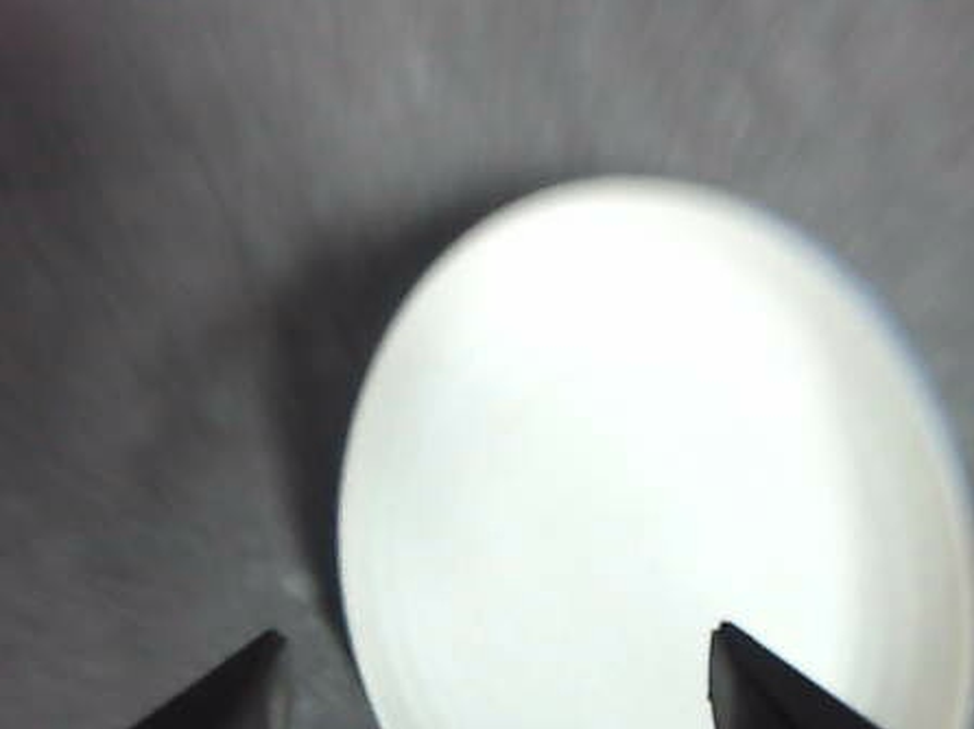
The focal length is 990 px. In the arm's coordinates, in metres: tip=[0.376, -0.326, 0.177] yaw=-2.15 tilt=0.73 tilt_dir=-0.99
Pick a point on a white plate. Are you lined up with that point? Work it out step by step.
White plate: at (649, 551)
Going straight down, the gripper lands at: (315, 691)
Offset right in the image ≈ 0.096 m
Offset up in the image ≈ 0.041 m
Image right, in the arm's axes = (cos(yaw), sin(yaw)) = (cos(-2.15), sin(-2.15)) = (-0.547, -0.837)
Image up, in the arm's axes = (-sin(yaw), cos(yaw)) = (0.837, -0.547)
Move = offset right × image right + offset up × image up = 0.096 × (-0.547, -0.837) + 0.041 × (0.837, -0.547) = (-0.018, -0.103) m
New position = tip + move = (0.376, -0.326) + (-0.018, -0.103) = (0.358, -0.429) m
Distance to move = √((-0.018)² + (-0.103)²) = 0.105 m
Lined up (within 0.02 m)? 0.105 ≥ 0.02, so no
